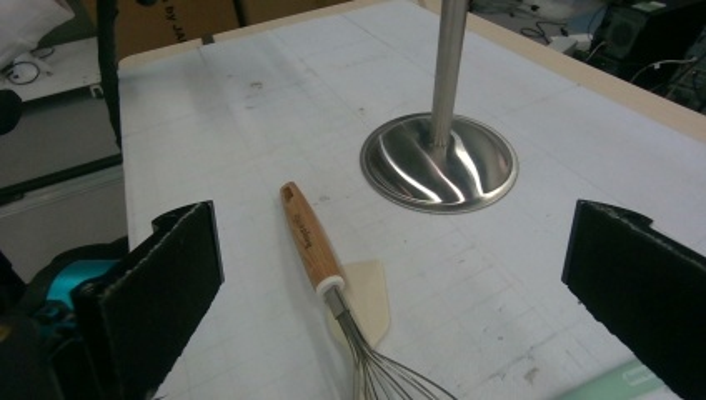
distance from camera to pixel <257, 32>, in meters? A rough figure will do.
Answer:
Somewhere near 0.65 meters.
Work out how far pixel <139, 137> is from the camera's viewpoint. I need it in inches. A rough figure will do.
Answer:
Approximately 16 inches.
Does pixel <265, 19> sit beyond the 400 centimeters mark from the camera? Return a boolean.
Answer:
False
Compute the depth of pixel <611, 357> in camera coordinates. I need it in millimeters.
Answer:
Estimated at 211 millimeters.
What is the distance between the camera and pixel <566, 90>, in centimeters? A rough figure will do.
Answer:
I'd say 42 centimeters.
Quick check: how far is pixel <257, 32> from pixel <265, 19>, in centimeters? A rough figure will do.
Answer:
Roughly 131 centimeters in a straight line.
